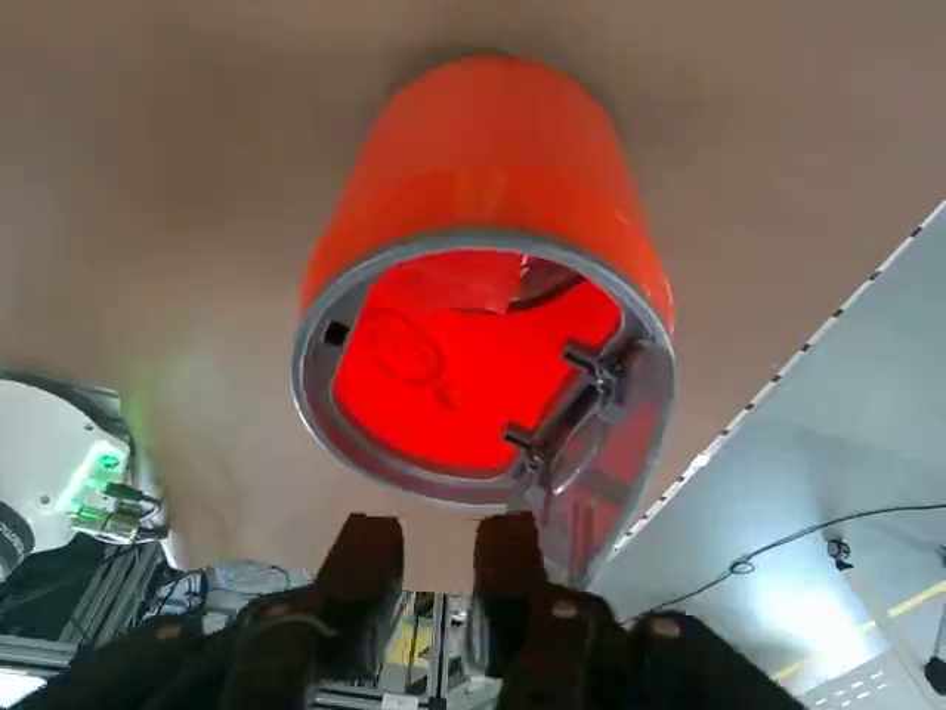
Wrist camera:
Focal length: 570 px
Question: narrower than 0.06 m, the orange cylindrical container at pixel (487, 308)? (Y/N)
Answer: N

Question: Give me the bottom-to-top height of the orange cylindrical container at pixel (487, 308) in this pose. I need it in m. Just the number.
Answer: 0.258

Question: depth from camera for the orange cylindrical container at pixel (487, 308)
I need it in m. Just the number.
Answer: 0.432

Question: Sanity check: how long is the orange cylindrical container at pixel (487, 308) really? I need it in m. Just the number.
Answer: 0.252

